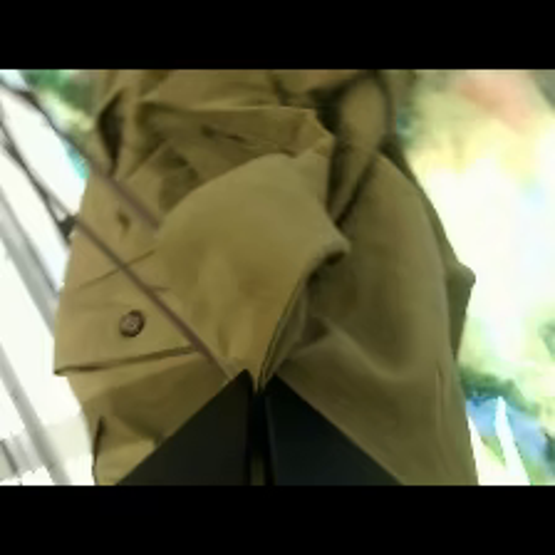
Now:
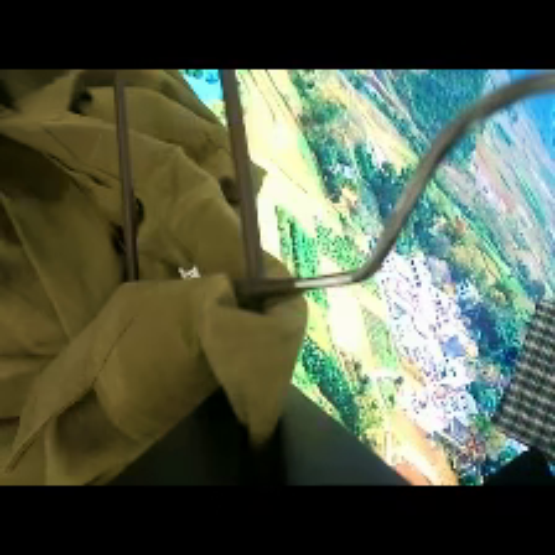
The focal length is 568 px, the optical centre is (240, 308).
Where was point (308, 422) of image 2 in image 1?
on the gripper
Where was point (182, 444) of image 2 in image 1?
on the gripper
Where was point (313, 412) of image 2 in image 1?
on the gripper
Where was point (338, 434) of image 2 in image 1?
on the gripper
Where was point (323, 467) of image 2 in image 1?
on the gripper
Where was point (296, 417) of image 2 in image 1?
on the gripper
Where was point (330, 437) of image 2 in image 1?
on the gripper
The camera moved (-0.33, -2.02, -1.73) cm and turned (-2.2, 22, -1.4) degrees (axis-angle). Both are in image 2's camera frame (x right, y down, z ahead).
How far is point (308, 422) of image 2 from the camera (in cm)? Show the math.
Same point in image 1: it moves with the camera, so can't triangulate
Depth ~ 12.7 cm
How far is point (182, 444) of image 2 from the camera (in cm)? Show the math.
Same point in image 1: it moves with the camera, so can't triangulate
Depth ~ 11.6 cm
